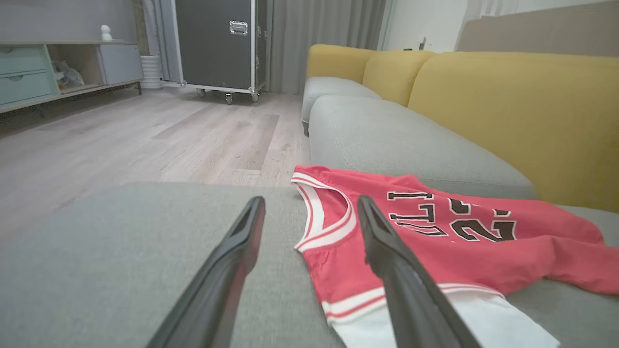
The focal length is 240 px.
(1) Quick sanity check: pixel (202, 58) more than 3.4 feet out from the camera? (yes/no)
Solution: yes
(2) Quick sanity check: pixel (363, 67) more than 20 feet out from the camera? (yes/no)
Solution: no
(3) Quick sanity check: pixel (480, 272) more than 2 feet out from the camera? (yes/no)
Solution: no
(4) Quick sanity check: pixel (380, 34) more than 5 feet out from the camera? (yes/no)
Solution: yes
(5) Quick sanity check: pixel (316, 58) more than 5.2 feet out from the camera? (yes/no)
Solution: yes
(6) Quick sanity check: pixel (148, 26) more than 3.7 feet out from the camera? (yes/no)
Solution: yes
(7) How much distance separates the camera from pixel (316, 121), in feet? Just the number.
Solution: 3.7
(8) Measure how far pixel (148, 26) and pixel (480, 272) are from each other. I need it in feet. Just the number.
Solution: 11.6
